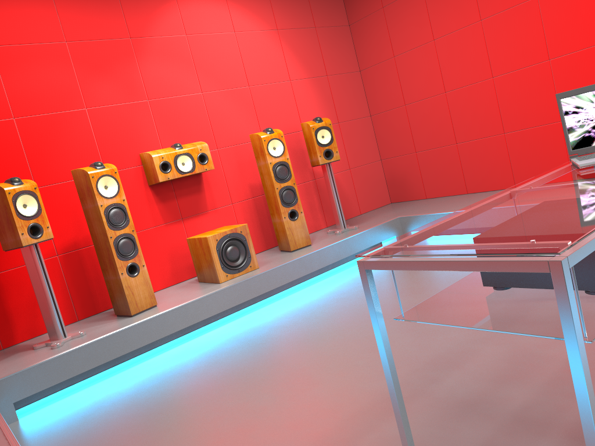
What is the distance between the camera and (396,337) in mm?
2582

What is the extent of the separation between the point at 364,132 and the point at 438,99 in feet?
3.03

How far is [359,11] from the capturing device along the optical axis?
5.43m

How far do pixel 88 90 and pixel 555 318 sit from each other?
12.1ft

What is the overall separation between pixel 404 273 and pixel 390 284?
0.24m

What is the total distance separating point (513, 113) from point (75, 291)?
3841 mm

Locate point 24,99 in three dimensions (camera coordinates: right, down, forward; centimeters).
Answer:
(-192, -87, 362)

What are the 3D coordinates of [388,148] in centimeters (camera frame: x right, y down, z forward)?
(100, -81, 564)

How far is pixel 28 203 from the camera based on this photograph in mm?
3126

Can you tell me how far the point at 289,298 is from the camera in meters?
3.85

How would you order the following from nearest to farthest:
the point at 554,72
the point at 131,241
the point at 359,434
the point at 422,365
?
the point at 359,434
the point at 422,365
the point at 131,241
the point at 554,72

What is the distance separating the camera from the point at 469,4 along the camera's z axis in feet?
14.8

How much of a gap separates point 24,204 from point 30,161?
2.10 ft

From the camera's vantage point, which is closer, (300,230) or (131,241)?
(131,241)

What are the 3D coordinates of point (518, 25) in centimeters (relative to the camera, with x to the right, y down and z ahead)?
(182, -162, 423)

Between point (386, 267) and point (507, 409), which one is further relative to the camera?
point (507, 409)

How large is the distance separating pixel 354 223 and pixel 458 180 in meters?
1.11

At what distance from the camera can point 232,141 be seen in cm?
462

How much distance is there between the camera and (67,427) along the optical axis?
2520 mm

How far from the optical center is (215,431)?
2.09m

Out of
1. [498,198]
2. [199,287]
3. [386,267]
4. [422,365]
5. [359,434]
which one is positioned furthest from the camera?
[199,287]

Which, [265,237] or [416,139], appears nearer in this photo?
[265,237]

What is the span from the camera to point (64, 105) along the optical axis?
3.78m
